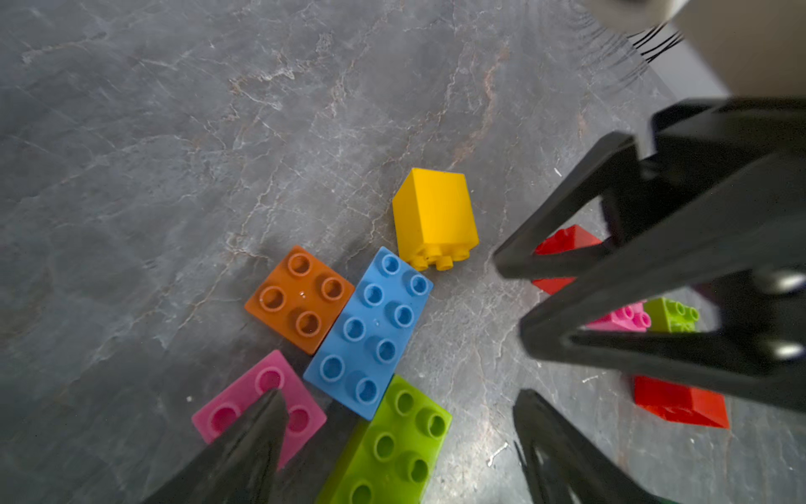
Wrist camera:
Before I do anything, I need to know how wide the orange brick at <300, 298> is. Reply in plain English. -> My estimate is 3 cm.
What's the minimum gripper opening that fits around the yellow brick at <435, 213>? Reply in plain English. -> My estimate is 4 cm.
Can the hand, opened 1.3 cm, get around the blue brick at <370, 331>? True or false? -> False.
How far from the pink brick at <265, 378> is the long lime brick at <392, 444>? Reply in plain English. -> roughly 5 cm
